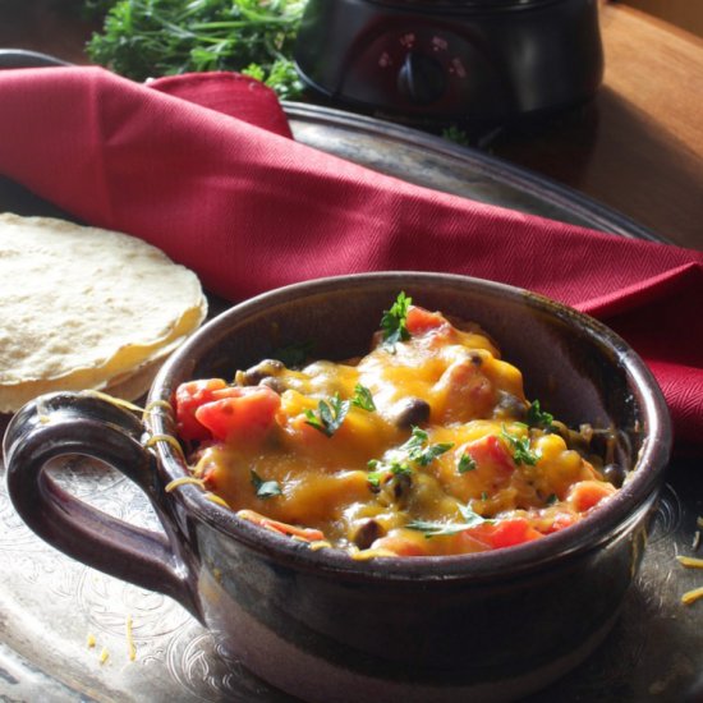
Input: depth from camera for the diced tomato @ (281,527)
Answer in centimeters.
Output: The depth is 36.6 cm.
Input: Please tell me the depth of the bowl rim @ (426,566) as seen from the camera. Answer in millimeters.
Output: Looks like 345 mm.
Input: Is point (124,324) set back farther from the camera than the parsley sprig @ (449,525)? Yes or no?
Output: yes
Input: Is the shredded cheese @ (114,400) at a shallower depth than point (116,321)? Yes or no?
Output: yes
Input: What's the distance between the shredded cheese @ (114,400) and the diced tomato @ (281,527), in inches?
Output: roughly 2.2 in
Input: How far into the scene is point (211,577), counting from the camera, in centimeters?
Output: The depth is 37.4 cm.
